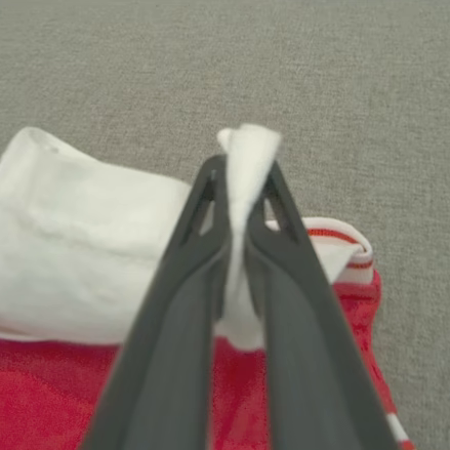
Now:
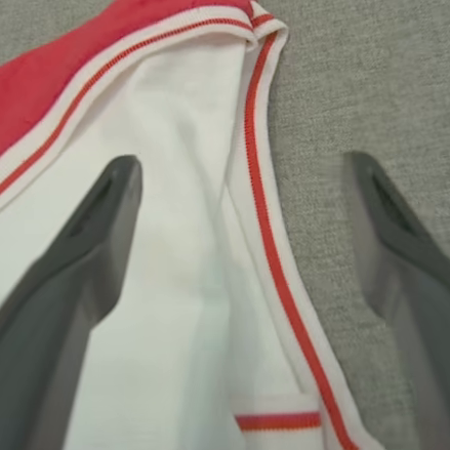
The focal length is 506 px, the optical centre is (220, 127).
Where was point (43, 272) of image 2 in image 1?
on the gripper
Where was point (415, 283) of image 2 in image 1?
on the gripper
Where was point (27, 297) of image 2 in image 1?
on the gripper
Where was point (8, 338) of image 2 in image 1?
on the gripper
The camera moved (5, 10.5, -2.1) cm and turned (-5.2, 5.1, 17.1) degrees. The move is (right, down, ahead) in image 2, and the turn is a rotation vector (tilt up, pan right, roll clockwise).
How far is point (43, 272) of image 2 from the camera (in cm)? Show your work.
Match in image 1: it moves with the camera, so can't triangulate
Estimated depth ≈ 7.5 cm
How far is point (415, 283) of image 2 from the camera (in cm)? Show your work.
Match in image 1: it moves with the camera, so can't triangulate
Estimated depth ≈ 7.6 cm
